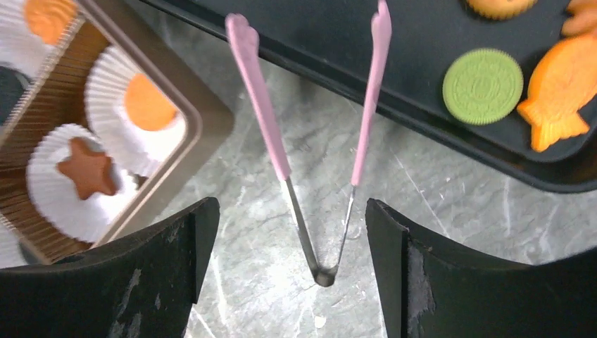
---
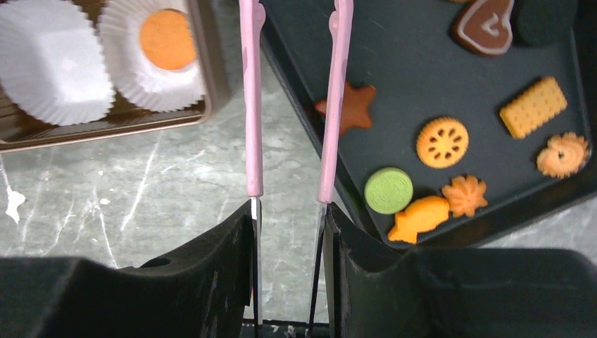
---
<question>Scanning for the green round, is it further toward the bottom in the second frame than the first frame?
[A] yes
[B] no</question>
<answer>A</answer>
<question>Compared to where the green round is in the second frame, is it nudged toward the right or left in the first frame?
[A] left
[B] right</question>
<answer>B</answer>
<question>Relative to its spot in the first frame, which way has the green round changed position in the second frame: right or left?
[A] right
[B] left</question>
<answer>B</answer>
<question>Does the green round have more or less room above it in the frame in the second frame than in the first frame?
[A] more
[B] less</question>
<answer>A</answer>
